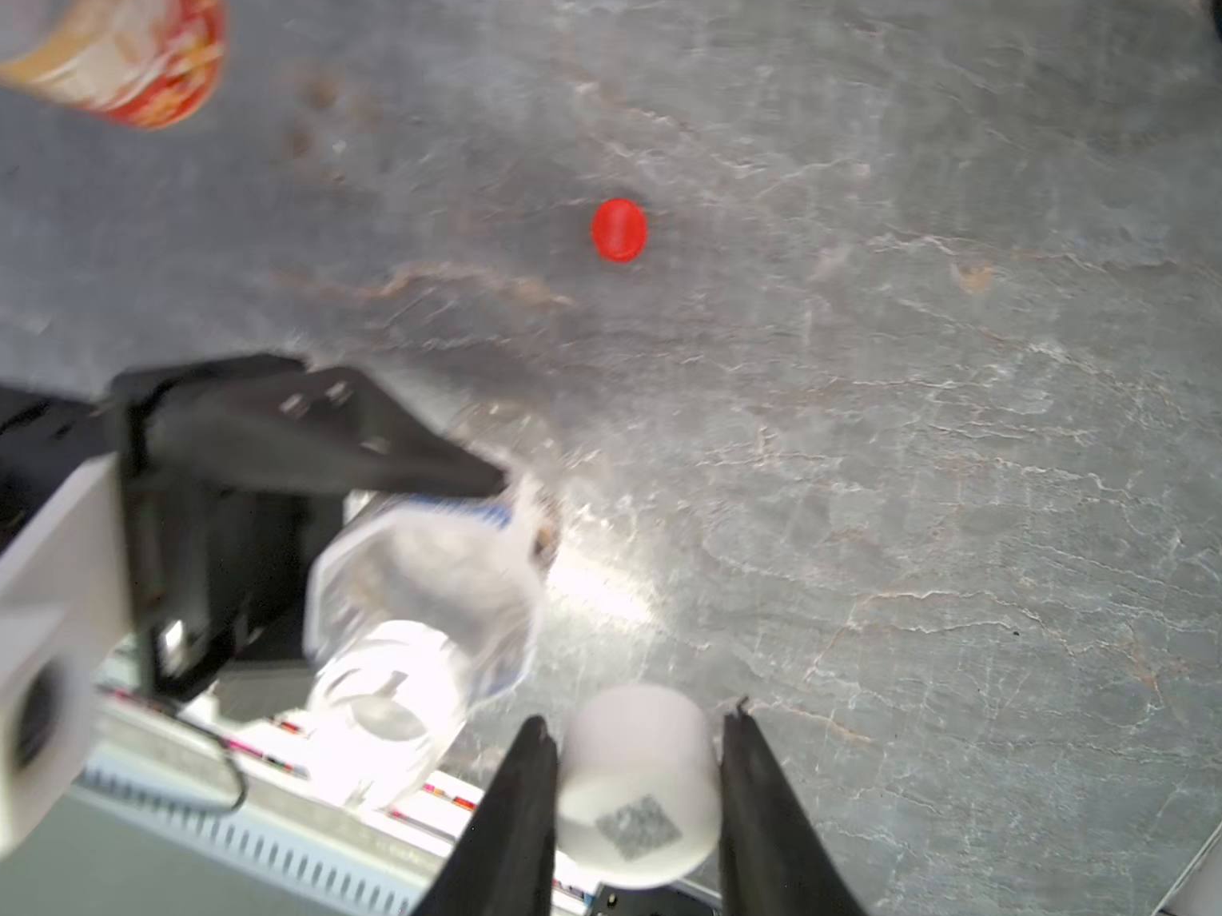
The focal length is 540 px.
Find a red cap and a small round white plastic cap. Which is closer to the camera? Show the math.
Red cap: at (618, 228), depth ≈ 28.4 cm
Small round white plastic cap: at (639, 804), depth ≈ 8.4 cm
Depths: 8.4 < 28.4
Answer: small round white plastic cap
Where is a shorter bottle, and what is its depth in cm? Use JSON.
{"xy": [405, 661], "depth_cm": 11.7}
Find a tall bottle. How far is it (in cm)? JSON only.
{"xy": [112, 48], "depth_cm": 15.1}
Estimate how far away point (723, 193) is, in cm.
28.7
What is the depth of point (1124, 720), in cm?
33.4
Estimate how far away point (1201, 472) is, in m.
0.304
